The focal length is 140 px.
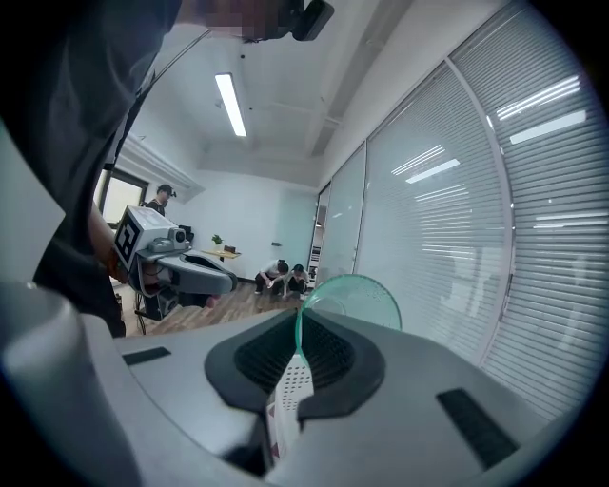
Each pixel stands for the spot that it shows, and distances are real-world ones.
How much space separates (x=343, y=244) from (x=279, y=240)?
5.978ft

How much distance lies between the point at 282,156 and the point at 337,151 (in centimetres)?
153.7

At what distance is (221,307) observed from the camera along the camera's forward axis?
6.089 ft

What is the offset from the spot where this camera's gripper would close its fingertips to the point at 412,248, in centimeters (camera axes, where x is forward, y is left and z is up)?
(60.8, -63.7, 0.1)

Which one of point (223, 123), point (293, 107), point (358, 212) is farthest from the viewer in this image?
point (223, 123)

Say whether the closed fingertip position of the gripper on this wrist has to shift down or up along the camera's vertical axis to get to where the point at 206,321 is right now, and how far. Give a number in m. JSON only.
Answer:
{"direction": "down", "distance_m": 0.961}

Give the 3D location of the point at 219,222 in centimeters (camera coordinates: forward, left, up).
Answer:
(294.3, 188.7, 39.5)

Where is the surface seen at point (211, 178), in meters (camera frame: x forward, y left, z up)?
(2.902, 2.163, 1.448)

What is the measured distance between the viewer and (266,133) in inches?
108.69

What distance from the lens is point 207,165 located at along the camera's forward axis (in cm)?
287.6

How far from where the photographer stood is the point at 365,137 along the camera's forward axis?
1319mm

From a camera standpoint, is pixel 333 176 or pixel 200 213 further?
pixel 200 213

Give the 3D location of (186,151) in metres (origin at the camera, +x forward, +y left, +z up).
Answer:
(2.300, 2.544, 1.909)

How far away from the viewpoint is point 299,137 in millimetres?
2858

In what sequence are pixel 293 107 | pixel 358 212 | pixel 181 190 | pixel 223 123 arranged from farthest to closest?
pixel 181 190, pixel 223 123, pixel 293 107, pixel 358 212

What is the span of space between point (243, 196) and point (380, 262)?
3044 mm

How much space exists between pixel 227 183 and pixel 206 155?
3.312ft

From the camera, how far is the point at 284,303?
2.503m

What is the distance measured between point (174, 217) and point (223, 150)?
199.8 centimetres

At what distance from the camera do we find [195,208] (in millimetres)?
2838

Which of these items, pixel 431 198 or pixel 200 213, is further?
pixel 200 213

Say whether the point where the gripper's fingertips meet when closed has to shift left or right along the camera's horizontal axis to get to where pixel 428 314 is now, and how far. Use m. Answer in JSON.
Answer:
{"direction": "right", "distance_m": 0.619}

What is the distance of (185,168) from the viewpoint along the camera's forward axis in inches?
96.85

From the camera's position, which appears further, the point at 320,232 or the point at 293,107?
the point at 320,232

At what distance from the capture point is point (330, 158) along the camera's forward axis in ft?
8.570

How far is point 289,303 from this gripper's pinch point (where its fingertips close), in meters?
2.726

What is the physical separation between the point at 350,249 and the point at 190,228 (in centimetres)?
337.7
